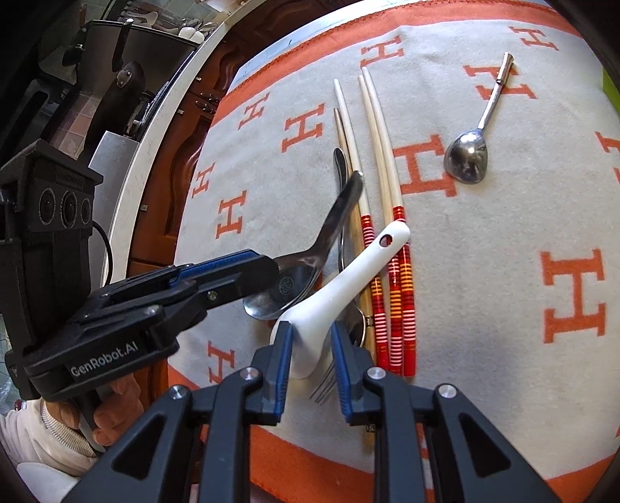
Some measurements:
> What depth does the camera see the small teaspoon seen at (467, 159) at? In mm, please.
It's 100 mm away.
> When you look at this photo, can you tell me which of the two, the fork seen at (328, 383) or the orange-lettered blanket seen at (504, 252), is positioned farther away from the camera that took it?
Farther: the fork
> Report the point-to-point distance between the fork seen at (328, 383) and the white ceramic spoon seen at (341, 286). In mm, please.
That's roughly 62 mm.
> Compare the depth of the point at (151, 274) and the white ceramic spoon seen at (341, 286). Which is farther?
The farther one is the point at (151, 274).
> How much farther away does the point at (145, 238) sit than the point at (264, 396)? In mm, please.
The point at (145, 238) is farther by 262 mm.
